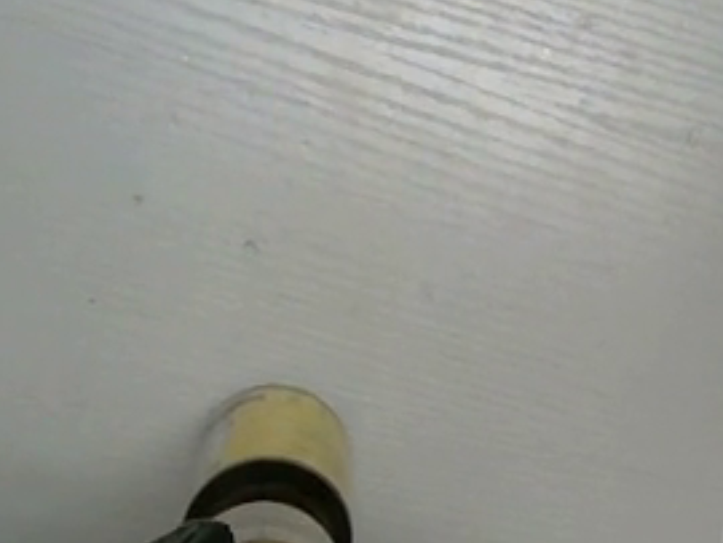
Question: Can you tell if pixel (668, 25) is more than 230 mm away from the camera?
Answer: yes

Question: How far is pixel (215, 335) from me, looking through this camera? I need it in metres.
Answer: roughly 0.327 m

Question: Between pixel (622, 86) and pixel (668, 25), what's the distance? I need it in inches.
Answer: roughly 1.0 in

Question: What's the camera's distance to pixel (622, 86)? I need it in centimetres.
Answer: roughly 33.4 cm

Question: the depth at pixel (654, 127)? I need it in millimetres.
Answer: roughly 334 mm

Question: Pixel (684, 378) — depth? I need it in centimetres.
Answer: roughly 33.7 cm

